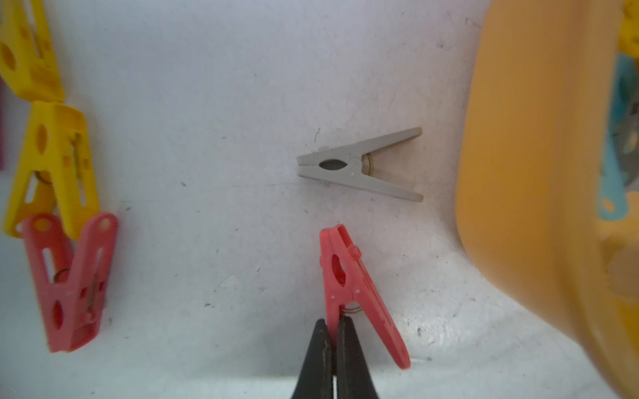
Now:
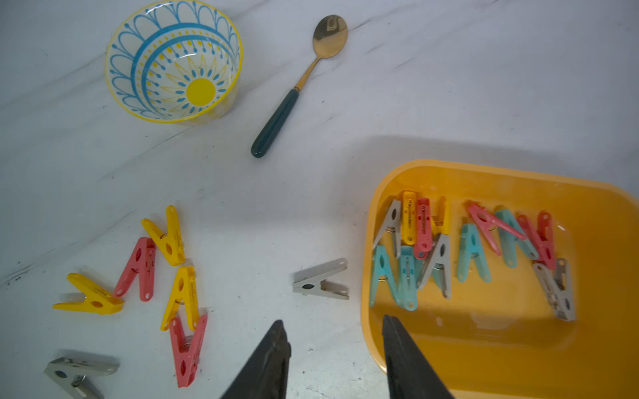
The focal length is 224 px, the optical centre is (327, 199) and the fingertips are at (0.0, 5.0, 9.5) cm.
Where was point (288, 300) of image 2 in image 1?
[287, 198]
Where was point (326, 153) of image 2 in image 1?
out of view
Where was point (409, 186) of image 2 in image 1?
out of view
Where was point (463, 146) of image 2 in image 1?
out of view
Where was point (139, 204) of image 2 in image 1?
out of view
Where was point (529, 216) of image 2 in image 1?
out of view
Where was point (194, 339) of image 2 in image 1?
[77, 259]
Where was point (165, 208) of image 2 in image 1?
out of view
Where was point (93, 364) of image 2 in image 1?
out of view
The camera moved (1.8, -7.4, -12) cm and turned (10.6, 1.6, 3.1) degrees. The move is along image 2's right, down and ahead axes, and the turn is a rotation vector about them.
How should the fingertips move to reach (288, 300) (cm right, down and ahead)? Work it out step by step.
In image 1: (287, 198)
Lens distortion: small, but non-square pixels can throw off triangulation
Estimated depth ~ 22.1 cm
Right of the camera ~ -3.9 cm
Down from the camera ~ 9.3 cm
From the fingertips = (right, down, depth) - fingertips = (-3.9, 9.3, 22.1) - (0.0, 5.0, 9.5) = (-3.9, 4.3, 12.6) cm
Between the fingers? no
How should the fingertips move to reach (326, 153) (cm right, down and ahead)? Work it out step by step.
In image 1: out of view, so can't triangulate
Estimated depth ~ 24.7 cm
Right of the camera ~ -0.1 cm
Down from the camera ~ -4.8 cm
From the fingertips = (right, down, depth) - fingertips = (-0.1, -4.8, 24.7) - (0.0, 5.0, 9.5) = (-0.1, -9.8, 15.2) cm
Between the fingers? no
